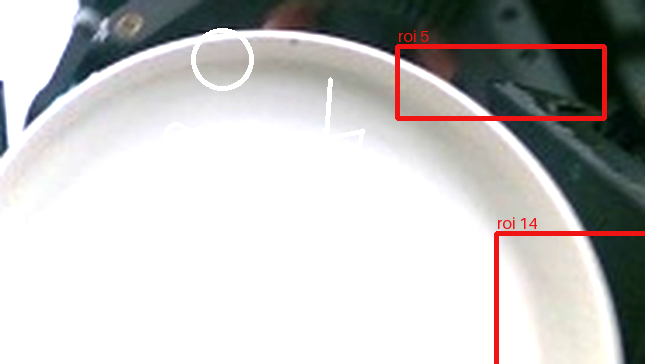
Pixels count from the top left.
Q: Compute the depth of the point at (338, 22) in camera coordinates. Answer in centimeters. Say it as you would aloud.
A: Seventeen centimetres.
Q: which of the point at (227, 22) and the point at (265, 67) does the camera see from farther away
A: The point at (227, 22).
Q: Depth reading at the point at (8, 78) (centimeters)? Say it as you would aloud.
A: Thirty-eight centimetres.
